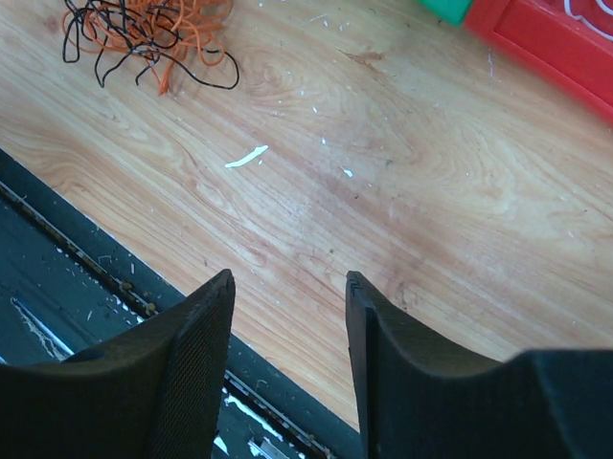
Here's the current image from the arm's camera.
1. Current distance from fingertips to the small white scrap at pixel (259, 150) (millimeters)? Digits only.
150
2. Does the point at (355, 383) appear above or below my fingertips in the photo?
below
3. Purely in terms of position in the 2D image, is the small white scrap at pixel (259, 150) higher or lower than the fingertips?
higher
